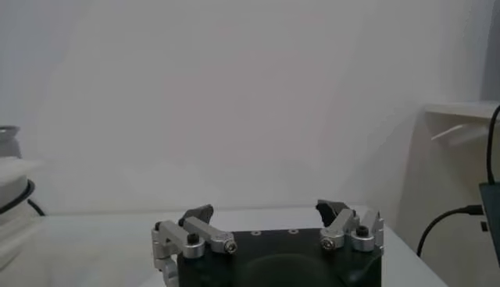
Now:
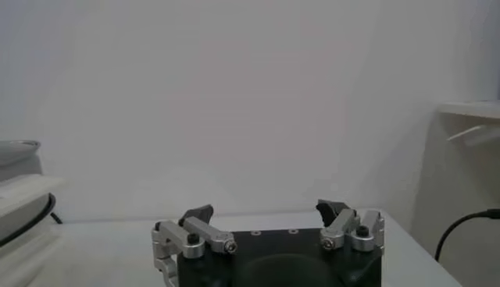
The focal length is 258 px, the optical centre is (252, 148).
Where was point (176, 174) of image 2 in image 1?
[163, 166]
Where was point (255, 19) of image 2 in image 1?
[247, 12]
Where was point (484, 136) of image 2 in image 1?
[466, 135]
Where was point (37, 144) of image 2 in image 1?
[15, 129]
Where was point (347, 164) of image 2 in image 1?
[334, 161]
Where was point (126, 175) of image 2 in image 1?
[112, 166]
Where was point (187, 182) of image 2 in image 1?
[174, 174]
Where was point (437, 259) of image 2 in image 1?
[419, 256]
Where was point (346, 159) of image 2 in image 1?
[333, 155]
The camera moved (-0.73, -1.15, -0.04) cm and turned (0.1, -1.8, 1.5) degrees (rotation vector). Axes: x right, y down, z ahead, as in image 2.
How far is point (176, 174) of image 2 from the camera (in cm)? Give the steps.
In image 1: (163, 166)
Lens distortion: small
With the camera's turn undone = (163, 166) rotated by (-0.1, 1.8, -1.5) degrees = (172, 168)
Shift in y = 168 - 174 = -6 px, too small to triangulate
Estimated depth: about 56.4 cm
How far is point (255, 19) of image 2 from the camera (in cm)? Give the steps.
In image 1: (247, 12)
Lens distortion: small
With the camera's turn undone = (247, 12) rotated by (-0.1, 1.8, -1.5) degrees = (252, 13)
Shift in y = 13 - 19 = -6 px, too small to triangulate
Estimated depth: about 47.2 cm
